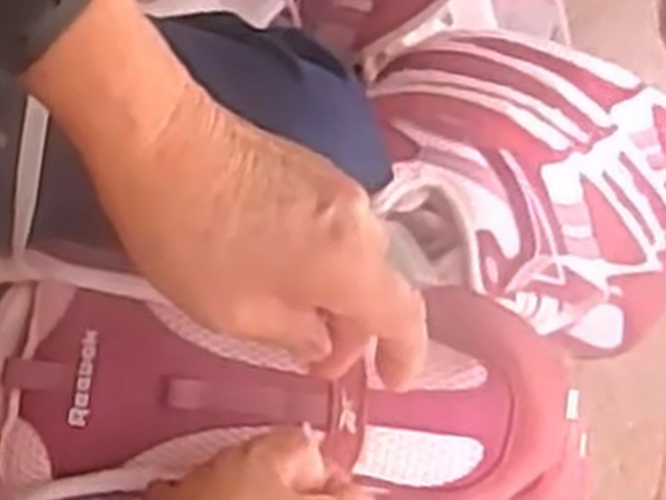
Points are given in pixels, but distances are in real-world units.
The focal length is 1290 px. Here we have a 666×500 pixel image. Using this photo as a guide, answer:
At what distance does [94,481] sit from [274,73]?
17.2 centimetres

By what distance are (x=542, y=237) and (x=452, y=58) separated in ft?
0.385

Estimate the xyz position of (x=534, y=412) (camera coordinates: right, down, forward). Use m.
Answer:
(0.071, 0.058, 0.479)

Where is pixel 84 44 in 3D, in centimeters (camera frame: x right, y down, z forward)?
(-6.9, -5.7, 35.2)

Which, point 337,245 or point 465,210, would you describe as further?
point 465,210

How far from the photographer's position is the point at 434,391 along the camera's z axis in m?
0.475

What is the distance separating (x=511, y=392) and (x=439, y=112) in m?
0.257

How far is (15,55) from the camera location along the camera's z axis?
1.154 ft

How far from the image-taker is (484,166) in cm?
68.2

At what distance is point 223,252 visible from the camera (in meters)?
0.379

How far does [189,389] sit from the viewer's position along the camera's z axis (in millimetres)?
453

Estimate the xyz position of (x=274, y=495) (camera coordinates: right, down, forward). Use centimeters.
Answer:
(-1.8, 7.5, 39.9)

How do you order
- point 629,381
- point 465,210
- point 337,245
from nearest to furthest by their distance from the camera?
point 337,245
point 465,210
point 629,381

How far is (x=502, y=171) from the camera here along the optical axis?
0.687 meters

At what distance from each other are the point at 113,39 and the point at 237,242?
0.069m

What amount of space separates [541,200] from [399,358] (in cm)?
30.3

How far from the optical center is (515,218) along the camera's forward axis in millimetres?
693

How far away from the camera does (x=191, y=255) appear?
1.250ft

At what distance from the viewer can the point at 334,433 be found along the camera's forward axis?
18.58 inches

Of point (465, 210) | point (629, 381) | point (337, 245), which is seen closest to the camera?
point (337, 245)

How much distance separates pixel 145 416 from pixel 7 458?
0.055m
